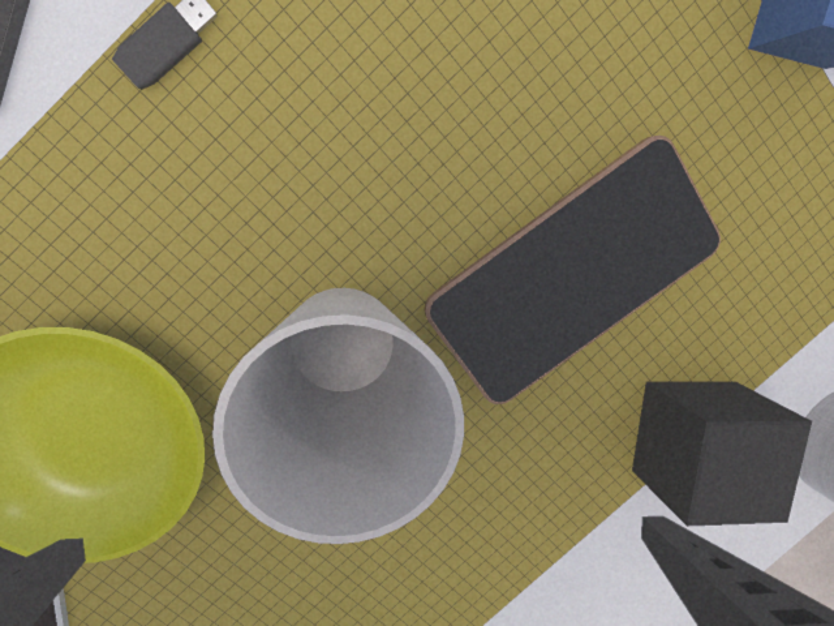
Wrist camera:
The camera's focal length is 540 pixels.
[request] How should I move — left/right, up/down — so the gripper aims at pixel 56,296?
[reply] 15.9 cm left, 2.8 cm up.
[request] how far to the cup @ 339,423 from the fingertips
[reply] About 15.5 cm.
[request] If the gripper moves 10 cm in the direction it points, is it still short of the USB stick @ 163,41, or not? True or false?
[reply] True.
